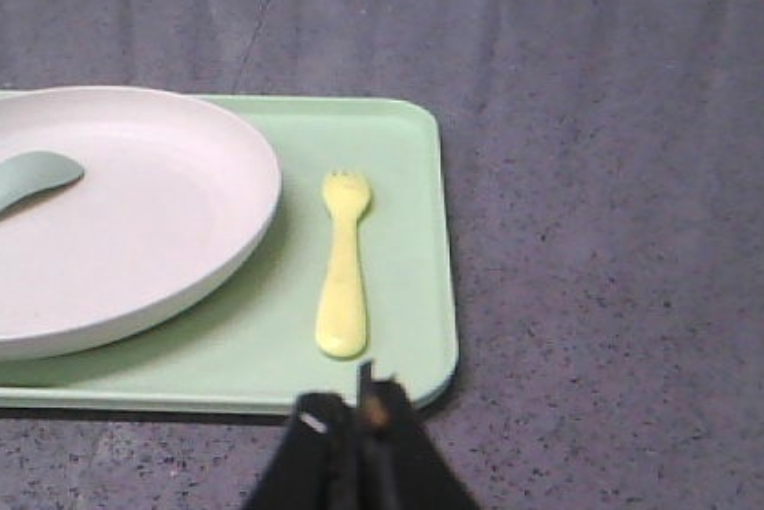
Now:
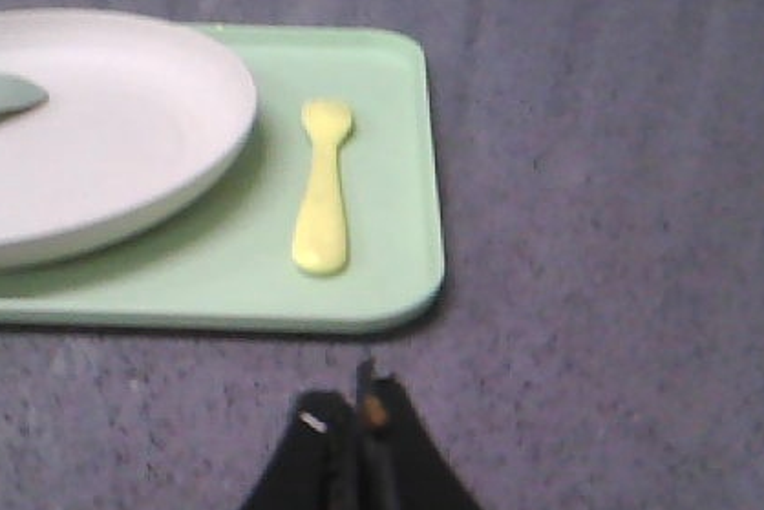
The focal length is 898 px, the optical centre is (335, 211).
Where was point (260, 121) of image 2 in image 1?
[283, 196]
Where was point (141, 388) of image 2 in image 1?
[179, 475]
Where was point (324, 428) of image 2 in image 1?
on the gripper
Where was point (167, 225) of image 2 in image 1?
[199, 307]
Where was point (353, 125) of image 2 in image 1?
[371, 199]
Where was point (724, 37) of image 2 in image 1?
[727, 100]
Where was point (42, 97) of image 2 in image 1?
[80, 175]
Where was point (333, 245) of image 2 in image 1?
[354, 327]
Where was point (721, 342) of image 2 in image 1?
[718, 427]
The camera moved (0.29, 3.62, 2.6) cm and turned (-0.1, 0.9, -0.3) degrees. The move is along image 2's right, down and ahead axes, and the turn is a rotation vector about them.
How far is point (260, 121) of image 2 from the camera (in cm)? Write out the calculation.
Match in image 1: (283, 196)
Lens distortion: small
With the camera's turn undone = (283, 196) rotated by (0.1, -0.9, 0.3) degrees = (269, 194)
Parallax in y = 194 - 121 = 73 px
Pixels from centre = 194 - 211 = -17 px
Depth = (focal length * move down - pixels from centre * move ahead) / parallax = (898 * 3.62 - (-17) * 2.6) / 73 = (3250.76 - (-44.2)) / 73 = 3294.96 / 73 = 45.1 cm
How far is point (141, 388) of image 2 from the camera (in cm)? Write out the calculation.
Match in image 1: (179, 475)
Lens distortion: small
With the camera's turn undone = (179, 475) rotated by (0.1, -0.9, 0.3) degrees = (163, 473)
Parallax in y = 473 - 388 = 85 px
Pixels from centre = 473 - 211 = 262 px
Depth = (focal length * move down - pixels from centre * move ahead) / parallax = (898 * 3.62 - 262 * 2.6) / 85 = (3250.76 - 681.2) / 85 = 2569.56 / 85 = 30.2 cm
